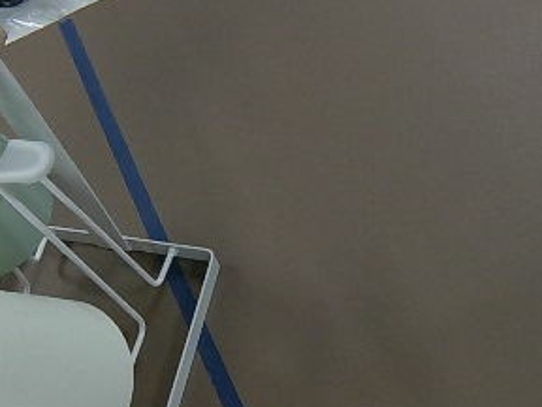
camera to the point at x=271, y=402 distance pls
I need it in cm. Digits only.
44.7

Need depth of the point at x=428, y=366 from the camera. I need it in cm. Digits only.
44.2

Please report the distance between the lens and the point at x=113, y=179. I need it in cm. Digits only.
53.9

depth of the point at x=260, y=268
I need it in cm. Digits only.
48.9

